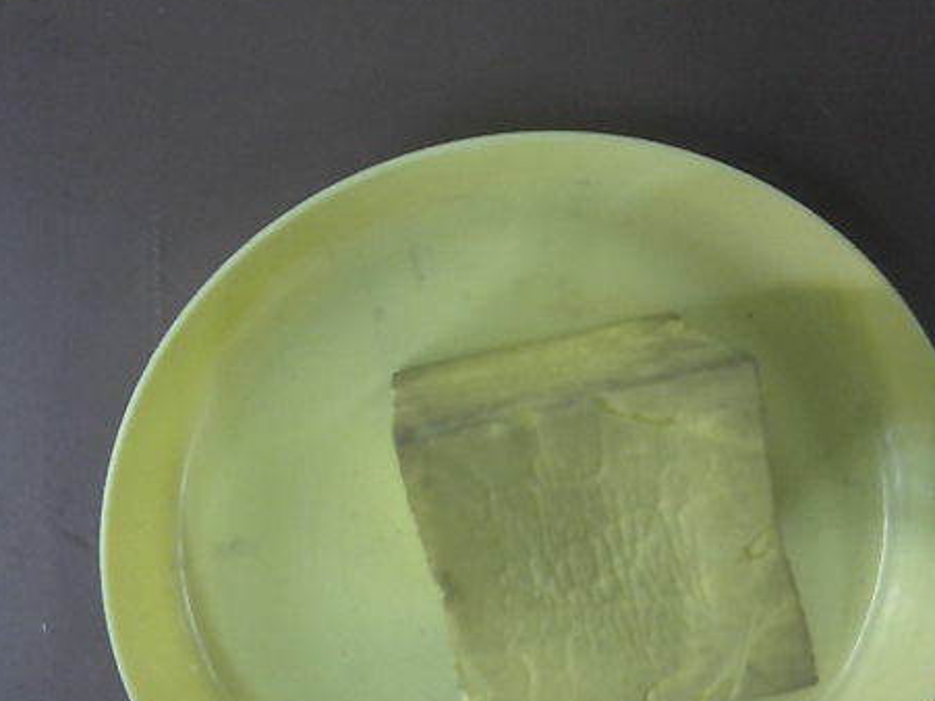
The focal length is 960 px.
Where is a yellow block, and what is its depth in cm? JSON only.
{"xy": [610, 556], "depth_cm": 15.6}
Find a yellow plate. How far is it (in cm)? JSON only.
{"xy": [270, 527], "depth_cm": 21.4}
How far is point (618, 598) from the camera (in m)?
0.157
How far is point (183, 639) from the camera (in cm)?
21.5
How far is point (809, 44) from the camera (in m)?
0.196
